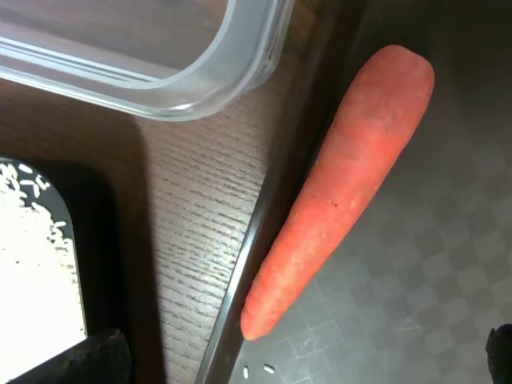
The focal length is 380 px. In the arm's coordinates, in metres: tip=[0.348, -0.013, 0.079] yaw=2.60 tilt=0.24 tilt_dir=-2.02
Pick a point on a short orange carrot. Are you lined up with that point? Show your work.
Short orange carrot: at (385, 100)
Spot straight below the gripper: (310, 260)
Error right in the image ~ 0.026 m
Error up in the image ~ 0.063 m
Image right, in the arm's axes = (cos(yaw), sin(yaw)) = (cos(2.60), sin(2.60)) = (-0.857, 0.516)
Image up, in the arm's axes = (-sin(yaw), cos(yaw)) = (-0.516, -0.857)
Move = error right * image right + error up * image up = 0.026 * (-0.857, 0.516) + 0.063 * (-0.516, -0.857) = (-0.055, -0.041) m
Goal = tip + move = (0.348, -0.013) + (-0.055, -0.041) = (0.293, -0.054) m
Distance to move = sqrt((-0.055)**2 + (-0.041)**2) = 0.069 m
Lined up (within 0.02 m)? 0.069 >= 0.02, so no
